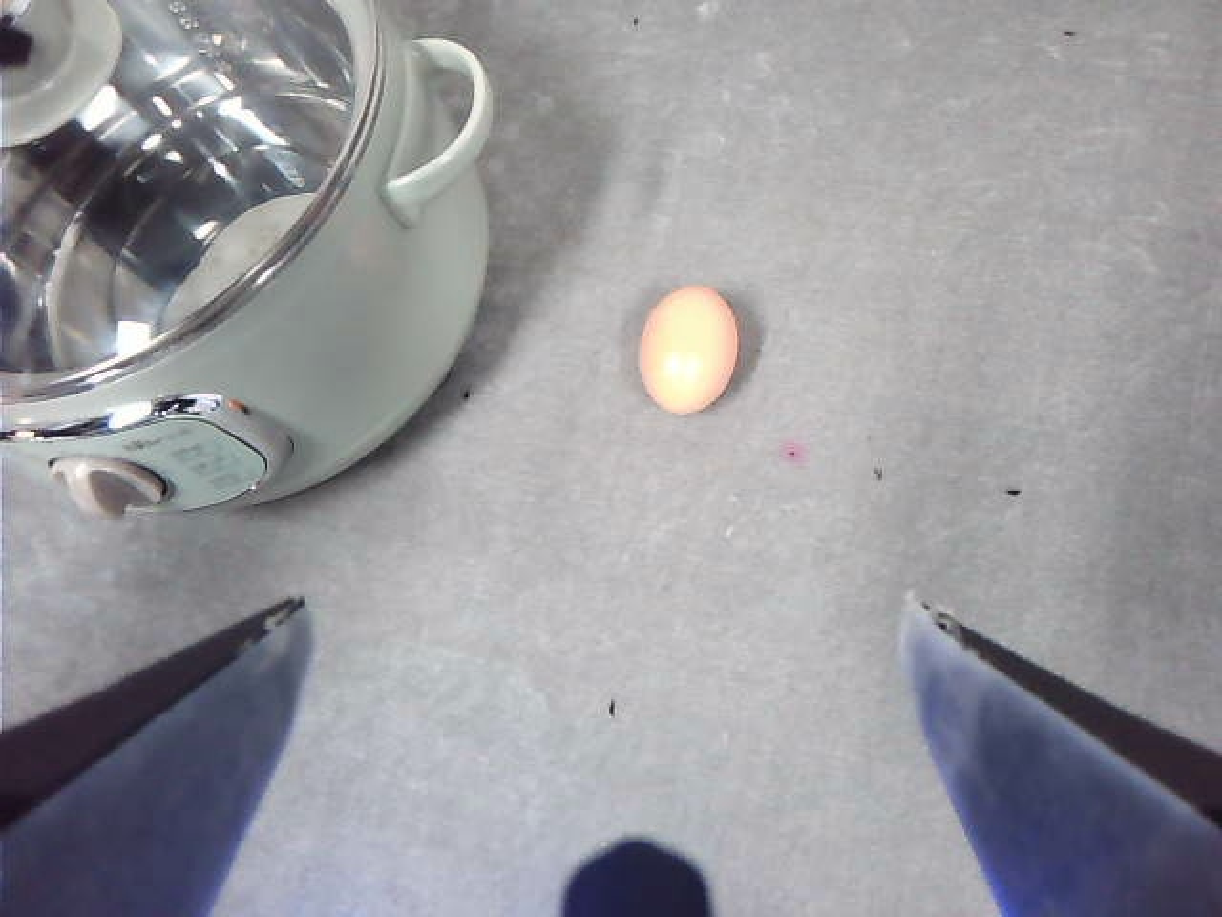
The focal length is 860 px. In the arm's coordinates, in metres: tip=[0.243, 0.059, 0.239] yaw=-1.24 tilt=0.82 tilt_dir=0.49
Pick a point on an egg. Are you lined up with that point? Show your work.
Egg: at (690, 339)
Spot straight below the gripper: (720, 766)
Offset right in the picture ~ -0.003 m
Offset up in the picture ~ 0.166 m
Picture right, in the arm's axes = (cos(yaw), sin(yaw)) = (cos(-1.24), sin(-1.24)) = (0.325, -0.946)
Picture up, in the arm's axes = (-sin(yaw), cos(yaw)) = (0.946, 0.325)
Move = offset right * picture right + offset up * picture up = -0.003 * (0.325, -0.946) + 0.166 * (0.946, 0.325) = (0.156, 0.057) m
New position = tip + move = (0.243, 0.059) + (0.156, 0.057) = (0.399, 0.116) m
Length of the move = sqrt(0.156**2 + 0.057**2) = 0.166 m
Lined up (within 0.02 m)? 0.166 >= 0.02, so no
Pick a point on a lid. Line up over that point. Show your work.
Lid: at (184, 134)
Spot straight below the gripper: (720, 766)
Offset right in the picture ~ -0.240 m
Offset up in the picture ~ 0.280 m
Picture right, in the arm's axes = (cos(yaw), sin(yaw)) = (cos(-1.24), sin(-1.24)) = (0.325, -0.946)
Picture up, in the arm's axes = (-sin(yaw), cos(yaw)) = (0.946, 0.325)
Move = offset right * picture right + offset up * picture up = -0.240 * (0.325, -0.946) + 0.280 * (0.946, 0.325) = (0.187, 0.318) m
New position = tip + move = (0.243, 0.059) + (0.187, 0.318) = (0.430, 0.377) m
Length of the move = sqrt(0.187**2 + 0.318**2) = 0.369 m
Lined up already (within 0.02 m)? 0.369 >= 0.02, so no
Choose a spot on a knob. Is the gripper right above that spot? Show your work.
Knob: at (104, 486)
Spot straight below the gripper: (720, 766)
Offset right in the picture ~ -0.222 m
Offset up in the picture ~ 0.093 m
Picture right, in the arm's axes = (cos(yaw), sin(yaw)) = (cos(-1.24), sin(-1.24)) = (0.325, -0.946)
Picture up, in the arm's axes = (-sin(yaw), cos(yaw)) = (0.946, 0.325)
Move = offset right * picture right + offset up * picture up = -0.222 * (0.325, -0.946) + 0.093 * (0.946, 0.325) = (0.016, 0.240) m
New position = tip + move = (0.243, 0.059) + (0.016, 0.240) = (0.259, 0.299) m
Length of the move = sqrt(0.016**2 + 0.240**2) = 0.241 m
Lined up (within 0.02 m)? 0.241 >= 0.02, so no
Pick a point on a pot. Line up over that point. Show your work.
Pot: at (243, 237)
Spot straight below the gripper: (720, 766)
Offset right in the picture ~ -0.236 m
Offset up in the picture ~ 0.259 m
Picture right, in the arm's axes = (cos(yaw), sin(yaw)) = (cos(-1.24), sin(-1.24)) = (0.325, -0.946)
Picture up, in the arm's axes = (-sin(yaw), cos(yaw)) = (0.946, 0.325)
Move = offset right * picture right + offset up * picture up = -0.236 * (0.325, -0.946) + 0.259 * (0.946, 0.325) = (0.168, 0.307) m
New position = tip + move = (0.243, 0.059) + (0.168, 0.307) = (0.411, 0.366) m
Length of the move = sqrt(0.168**2 + 0.307**2) = 0.350 m
Lined up already (within 0.02 m)? 0.350 >= 0.02, so no
